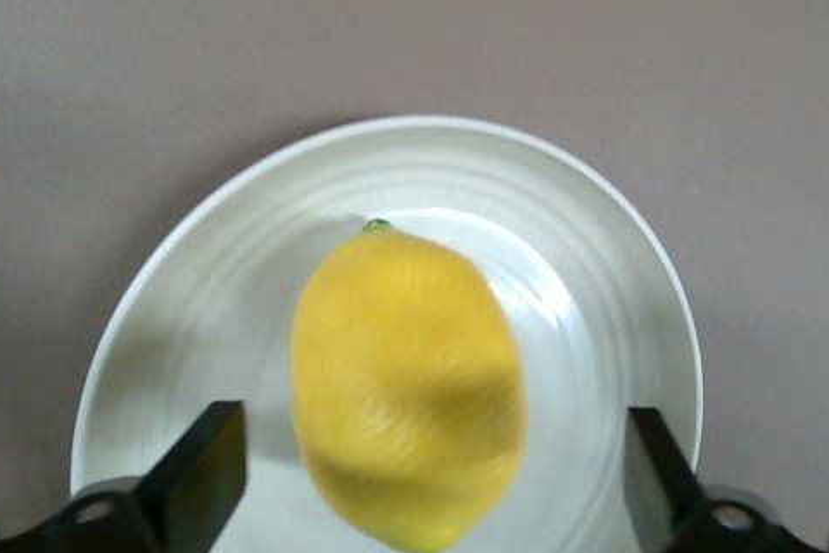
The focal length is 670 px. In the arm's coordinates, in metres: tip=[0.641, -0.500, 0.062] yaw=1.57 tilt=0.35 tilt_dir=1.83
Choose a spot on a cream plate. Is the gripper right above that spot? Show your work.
Cream plate: pixel (582, 279)
Where the gripper would land: (436, 440)
Error right in the picture ~ 0.067 m
Error up in the picture ~ 0.030 m
Picture right, in the arm's axes = (cos(yaw), sin(yaw)) = (cos(1.57), sin(1.57)) = (0.001, 1.000)
Picture up, in the arm's axes = (-sin(yaw), cos(yaw)) = (-1.000, 0.001)
Move = error right * picture right + error up * picture up = 0.067 * (0.001, 1.000) + 0.030 * (-1.000, 0.001) = (-0.030, 0.067) m
New position = tip + move = (0.641, -0.500) + (-0.030, 0.067) = (0.611, -0.433) m
Length of the move = sqrt((-0.030)**2 + 0.067**2) = 0.073 m
Lined up (within 0.02 m)? 0.073 >= 0.02, so no
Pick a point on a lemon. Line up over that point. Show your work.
Lemon: pixel (410, 413)
Where the gripper would land: (436, 440)
Error right in the picture ~ -0.009 m
Error up in the picture ~ 0.011 m
Picture right, in the arm's axes = (cos(yaw), sin(yaw)) = (cos(1.57), sin(1.57)) = (0.001, 1.000)
Picture up, in the arm's axes = (-sin(yaw), cos(yaw)) = (-1.000, 0.001)
Move = error right * picture right + error up * picture up = -0.009 * (0.001, 1.000) + 0.011 * (-1.000, 0.001) = (-0.011, -0.009) m
New position = tip + move = (0.641, -0.500) + (-0.011, -0.009) = (0.630, -0.509) m
Length of the move = sqrt((-0.011)**2 + (-0.009)**2) = 0.014 m
Already lined up (within 0.02 m)? 0.014 < 0.02, so yes
